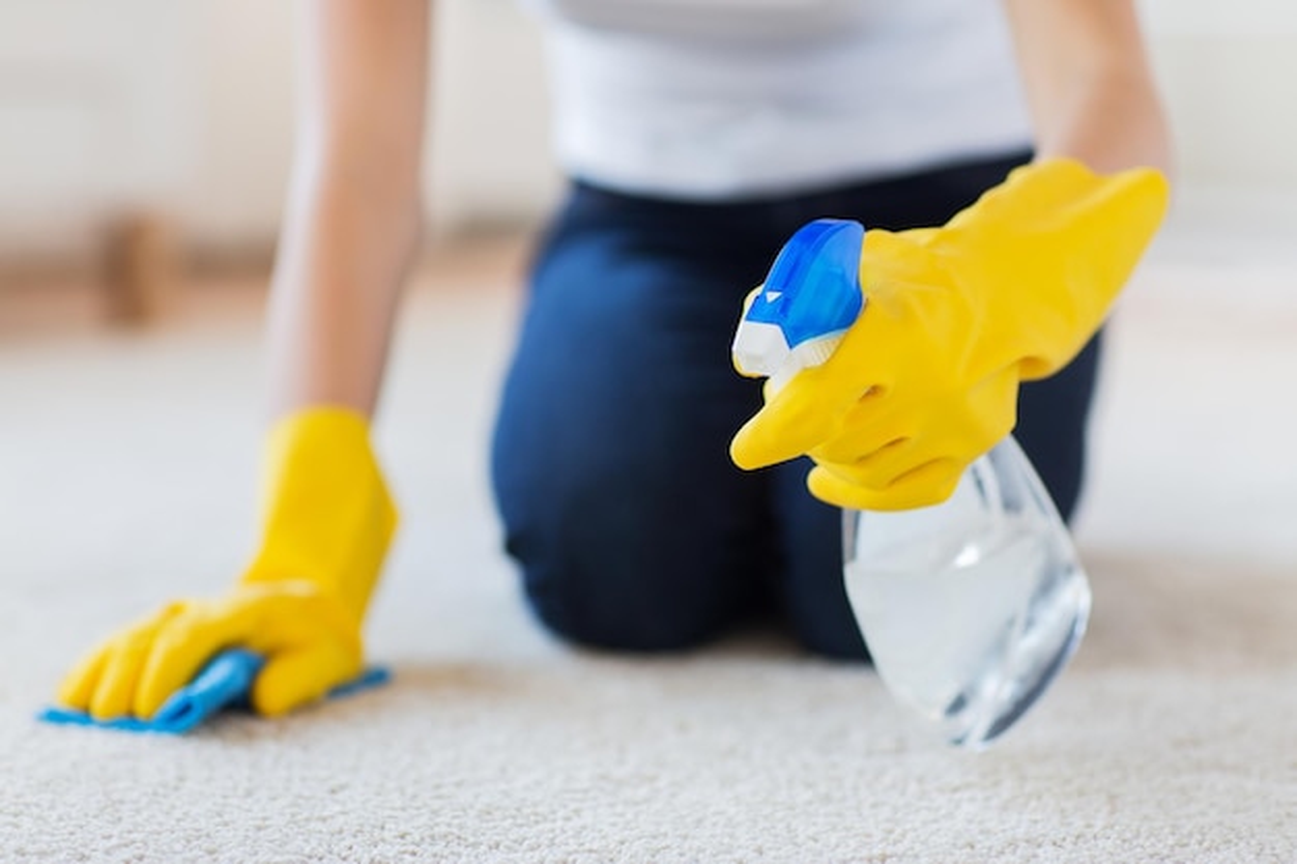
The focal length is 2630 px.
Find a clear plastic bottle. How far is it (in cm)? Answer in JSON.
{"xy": [941, 560], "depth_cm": 141.9}
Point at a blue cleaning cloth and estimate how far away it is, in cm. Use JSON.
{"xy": [204, 695], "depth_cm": 141.0}
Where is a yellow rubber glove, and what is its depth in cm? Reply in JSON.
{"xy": [960, 334], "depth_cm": 122.3}
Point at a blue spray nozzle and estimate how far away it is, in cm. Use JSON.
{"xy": [802, 301], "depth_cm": 117.4}
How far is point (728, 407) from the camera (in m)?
1.68
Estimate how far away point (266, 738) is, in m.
1.42
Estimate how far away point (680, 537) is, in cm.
165.0
